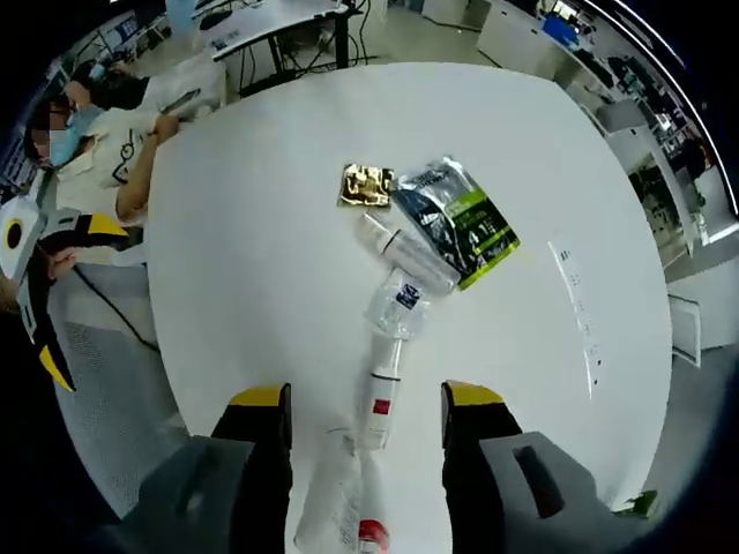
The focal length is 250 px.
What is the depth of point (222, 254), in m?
0.266
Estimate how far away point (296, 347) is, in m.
0.248
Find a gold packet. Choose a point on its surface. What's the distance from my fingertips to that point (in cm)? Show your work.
Where the fingertips would meet: at (385, 377), depth ≈ 12.8 cm
Gold packet: at (367, 186), depth ≈ 29.0 cm
Ahead = object depth - fingertip depth = 29.0 - 12.8 = 16.2 cm
Right of the fingertips ≈ -0.9 cm
Down from the fingertips ≈ -16.9 cm
Total distance = √(ahead² + right² + down²) = √(16.2² + (-0.9)² + (-16.9)²) = 23.4 cm
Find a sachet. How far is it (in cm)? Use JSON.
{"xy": [400, 307], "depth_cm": 26.0}
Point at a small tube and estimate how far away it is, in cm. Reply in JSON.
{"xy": [380, 405], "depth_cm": 21.1}
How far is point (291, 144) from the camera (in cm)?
30.4
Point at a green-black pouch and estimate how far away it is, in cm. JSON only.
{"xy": [458, 226], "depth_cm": 28.0}
